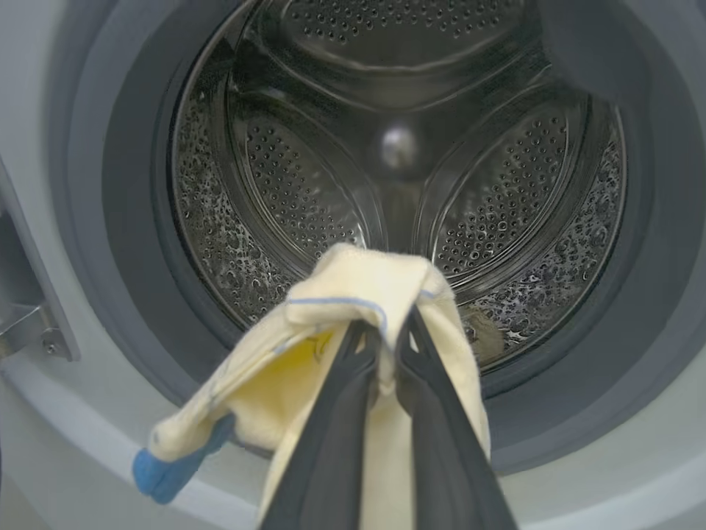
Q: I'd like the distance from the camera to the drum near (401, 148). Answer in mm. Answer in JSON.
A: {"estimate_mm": 473}
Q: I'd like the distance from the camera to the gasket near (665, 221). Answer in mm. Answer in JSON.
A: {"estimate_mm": 157}
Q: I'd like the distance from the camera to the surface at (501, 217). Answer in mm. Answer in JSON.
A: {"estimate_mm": 515}
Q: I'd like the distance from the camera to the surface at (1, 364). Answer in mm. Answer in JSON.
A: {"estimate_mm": 221}
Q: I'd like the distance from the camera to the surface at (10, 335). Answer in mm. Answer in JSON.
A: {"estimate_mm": 203}
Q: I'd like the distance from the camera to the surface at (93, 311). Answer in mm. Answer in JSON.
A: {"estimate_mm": 206}
